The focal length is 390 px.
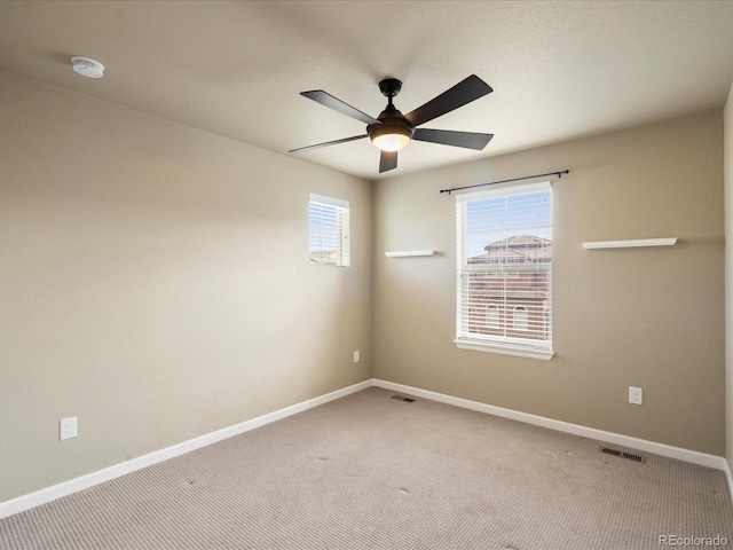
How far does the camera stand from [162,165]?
2939mm

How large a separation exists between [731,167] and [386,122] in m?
2.20

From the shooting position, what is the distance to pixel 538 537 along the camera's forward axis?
2.05 metres

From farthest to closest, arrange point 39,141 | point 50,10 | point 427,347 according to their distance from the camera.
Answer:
1. point 427,347
2. point 39,141
3. point 50,10

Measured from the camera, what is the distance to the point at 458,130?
3.14 m

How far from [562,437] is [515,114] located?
2.69 meters

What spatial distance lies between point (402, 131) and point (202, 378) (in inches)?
98.1

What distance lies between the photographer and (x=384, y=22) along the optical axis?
185cm

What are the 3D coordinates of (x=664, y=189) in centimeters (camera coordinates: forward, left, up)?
(297, -230, 66)

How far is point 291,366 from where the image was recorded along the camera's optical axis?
12.8ft

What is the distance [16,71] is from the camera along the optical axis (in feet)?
7.41

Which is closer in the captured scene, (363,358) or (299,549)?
(299,549)

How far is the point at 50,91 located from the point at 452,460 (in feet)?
12.1

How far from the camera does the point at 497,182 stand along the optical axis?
385 centimetres

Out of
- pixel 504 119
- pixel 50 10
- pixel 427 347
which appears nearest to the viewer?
pixel 50 10

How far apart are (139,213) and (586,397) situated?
153 inches

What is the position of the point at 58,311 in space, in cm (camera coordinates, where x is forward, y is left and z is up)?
(246, 196, -23)

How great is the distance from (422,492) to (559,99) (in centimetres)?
277

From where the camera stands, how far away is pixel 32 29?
6.14 ft

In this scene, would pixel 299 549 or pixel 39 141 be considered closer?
pixel 299 549

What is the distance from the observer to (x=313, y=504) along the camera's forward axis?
2344 millimetres

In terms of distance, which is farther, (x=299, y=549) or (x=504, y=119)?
(x=504, y=119)

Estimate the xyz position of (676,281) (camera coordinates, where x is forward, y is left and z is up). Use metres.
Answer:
(2.92, -2.34, -0.05)
